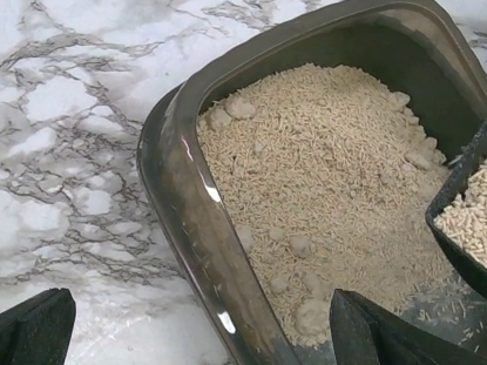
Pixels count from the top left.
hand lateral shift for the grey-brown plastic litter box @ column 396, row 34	Right: 139 mm.
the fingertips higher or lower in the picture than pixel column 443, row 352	Higher.
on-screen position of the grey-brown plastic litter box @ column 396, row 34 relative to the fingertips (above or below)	Above.
